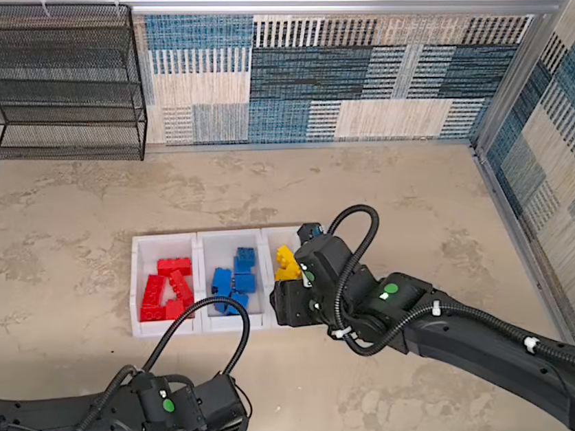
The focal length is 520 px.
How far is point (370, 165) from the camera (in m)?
1.19
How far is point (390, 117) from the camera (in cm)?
122.2
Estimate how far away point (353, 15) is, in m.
1.02
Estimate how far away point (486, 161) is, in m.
1.25
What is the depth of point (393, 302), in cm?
58.9
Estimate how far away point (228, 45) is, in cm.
106.1
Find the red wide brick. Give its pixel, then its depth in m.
(166, 267), 0.994 m
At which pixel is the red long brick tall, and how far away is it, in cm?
(152, 309), 94.2 cm
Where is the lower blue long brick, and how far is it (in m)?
(244, 281), 0.995 m
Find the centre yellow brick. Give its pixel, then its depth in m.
(287, 264), 0.983 m
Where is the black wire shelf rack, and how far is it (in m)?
(38, 82), 1.118 m
